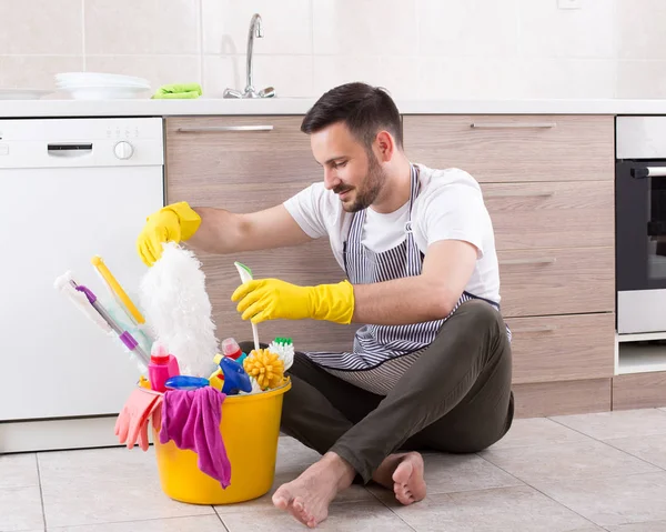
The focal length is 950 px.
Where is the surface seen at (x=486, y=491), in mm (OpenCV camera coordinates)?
(323, 473, 1984)

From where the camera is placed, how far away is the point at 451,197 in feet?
6.73

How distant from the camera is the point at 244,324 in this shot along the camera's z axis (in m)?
2.46

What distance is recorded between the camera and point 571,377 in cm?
266

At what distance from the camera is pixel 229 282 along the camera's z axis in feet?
8.03

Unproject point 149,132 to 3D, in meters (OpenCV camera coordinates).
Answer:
(-0.46, -0.33, 2.36)

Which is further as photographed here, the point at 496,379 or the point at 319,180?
the point at 319,180

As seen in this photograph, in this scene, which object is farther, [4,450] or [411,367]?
[4,450]

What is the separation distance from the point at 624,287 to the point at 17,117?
1699mm

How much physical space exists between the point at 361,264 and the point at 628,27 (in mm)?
1686

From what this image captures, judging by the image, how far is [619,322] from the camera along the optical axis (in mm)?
2695

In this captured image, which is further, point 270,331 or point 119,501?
point 270,331

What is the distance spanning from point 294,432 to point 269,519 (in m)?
0.30

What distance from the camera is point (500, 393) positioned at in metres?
2.10

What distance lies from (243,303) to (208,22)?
1433 mm

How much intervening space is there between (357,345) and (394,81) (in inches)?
44.6

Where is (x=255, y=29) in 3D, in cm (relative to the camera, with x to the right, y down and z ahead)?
(-24, -73, 293)

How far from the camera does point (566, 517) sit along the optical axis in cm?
181

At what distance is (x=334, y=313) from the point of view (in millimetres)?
1890

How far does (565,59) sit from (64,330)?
6.41 feet

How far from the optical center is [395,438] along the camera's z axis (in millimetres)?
1826
